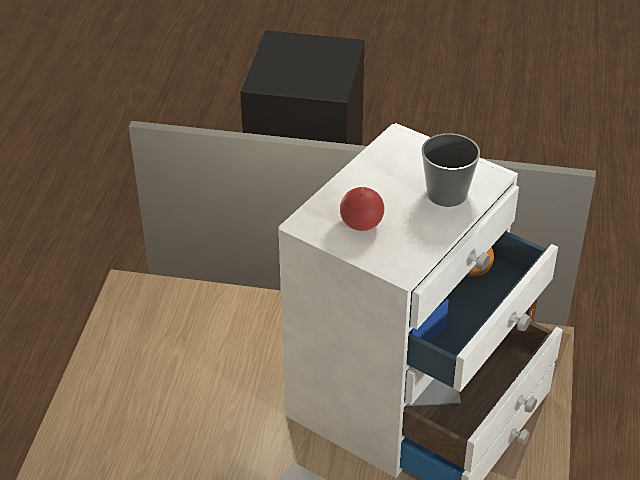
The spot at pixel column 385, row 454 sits 6.5 ft from the camera.
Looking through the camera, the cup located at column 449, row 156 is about 6.1 ft away.
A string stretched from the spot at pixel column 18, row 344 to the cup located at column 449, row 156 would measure 5.4 ft.
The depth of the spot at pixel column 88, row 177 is 11.9 ft.
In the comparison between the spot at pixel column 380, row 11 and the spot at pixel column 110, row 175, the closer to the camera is the spot at pixel column 110, row 175.
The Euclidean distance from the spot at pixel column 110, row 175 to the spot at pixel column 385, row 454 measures 6.2 ft.
